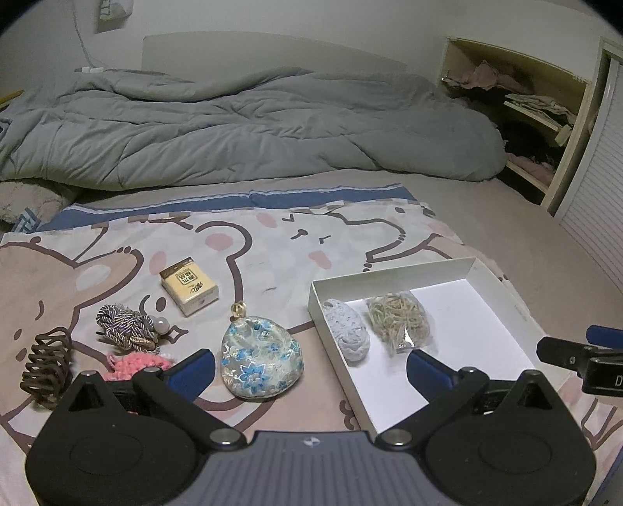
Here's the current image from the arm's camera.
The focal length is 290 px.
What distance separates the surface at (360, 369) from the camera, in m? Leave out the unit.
0.331
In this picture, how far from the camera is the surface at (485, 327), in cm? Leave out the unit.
40.0
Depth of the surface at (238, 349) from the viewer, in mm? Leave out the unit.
296
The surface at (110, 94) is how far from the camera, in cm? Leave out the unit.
55.7
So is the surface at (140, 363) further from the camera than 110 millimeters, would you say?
yes
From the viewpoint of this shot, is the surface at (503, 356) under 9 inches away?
no
